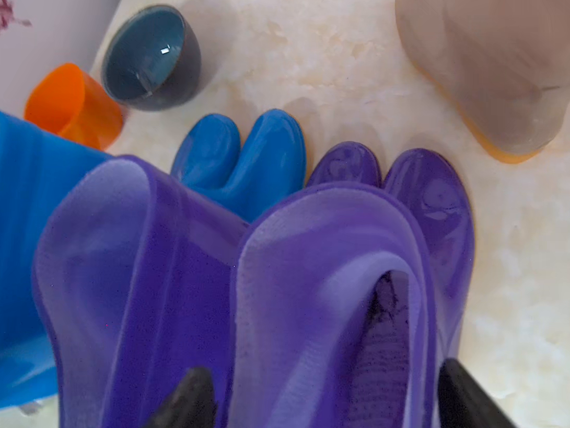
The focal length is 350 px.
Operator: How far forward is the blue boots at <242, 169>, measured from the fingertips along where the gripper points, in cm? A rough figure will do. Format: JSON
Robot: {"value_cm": 26}
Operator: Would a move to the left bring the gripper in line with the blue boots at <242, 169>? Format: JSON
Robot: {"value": true}
